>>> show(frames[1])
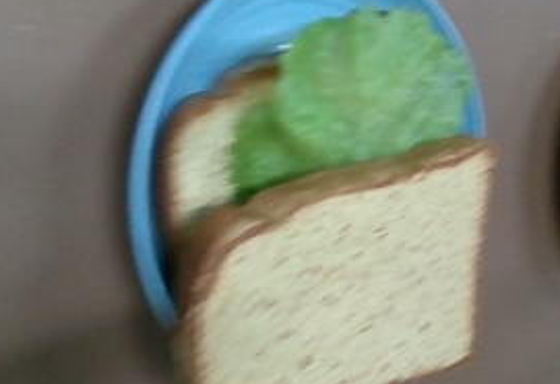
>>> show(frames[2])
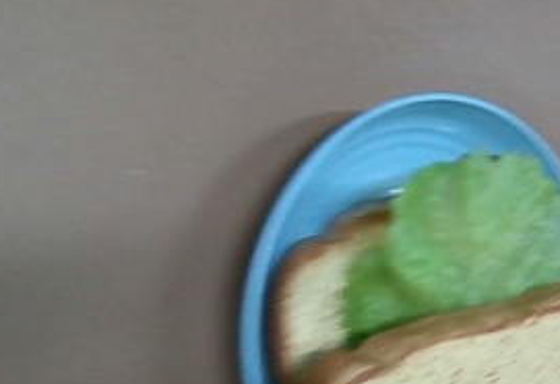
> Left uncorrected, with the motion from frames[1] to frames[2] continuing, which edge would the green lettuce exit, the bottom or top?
bottom
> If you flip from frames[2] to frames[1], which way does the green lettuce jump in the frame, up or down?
up
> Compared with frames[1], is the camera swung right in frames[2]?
no
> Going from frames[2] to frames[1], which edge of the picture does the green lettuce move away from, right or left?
right
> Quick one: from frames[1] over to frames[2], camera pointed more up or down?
up
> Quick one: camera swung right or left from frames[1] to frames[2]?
left
